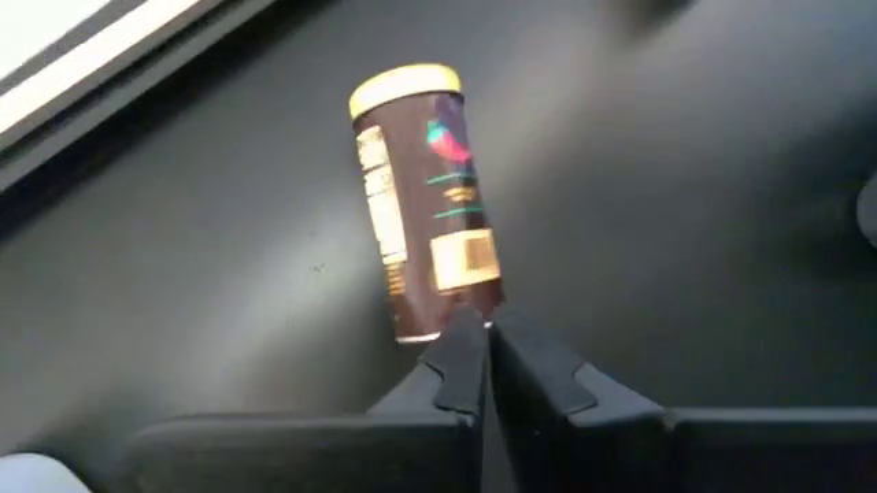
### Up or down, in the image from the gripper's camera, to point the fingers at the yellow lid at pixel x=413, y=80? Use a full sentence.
To be aimed dead at the yellow lid at pixel x=413, y=80, I should move in my camera view up.

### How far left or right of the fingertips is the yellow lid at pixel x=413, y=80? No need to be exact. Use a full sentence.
I need to move sideways to line up with the yellow lid at pixel x=413, y=80, and the move is 2 centimeters left.

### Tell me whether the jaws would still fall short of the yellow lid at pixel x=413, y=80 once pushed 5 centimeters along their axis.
yes

